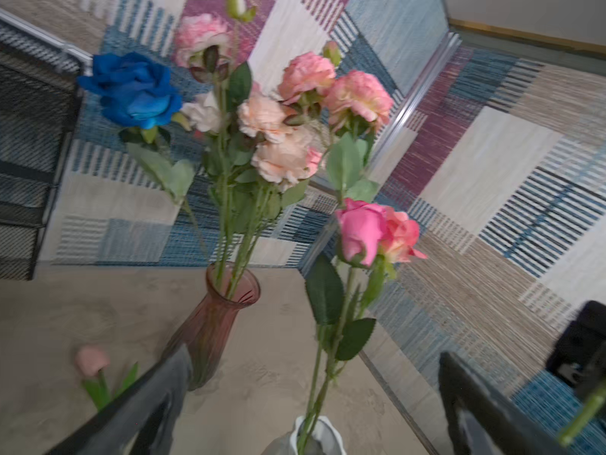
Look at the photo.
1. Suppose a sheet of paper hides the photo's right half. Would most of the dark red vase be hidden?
no
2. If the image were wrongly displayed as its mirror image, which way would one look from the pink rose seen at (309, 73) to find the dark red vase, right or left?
right
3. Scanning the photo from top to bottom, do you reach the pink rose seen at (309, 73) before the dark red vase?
yes
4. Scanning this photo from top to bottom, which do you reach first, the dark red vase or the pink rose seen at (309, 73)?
the pink rose
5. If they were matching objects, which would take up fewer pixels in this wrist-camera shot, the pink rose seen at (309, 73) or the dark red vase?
the dark red vase
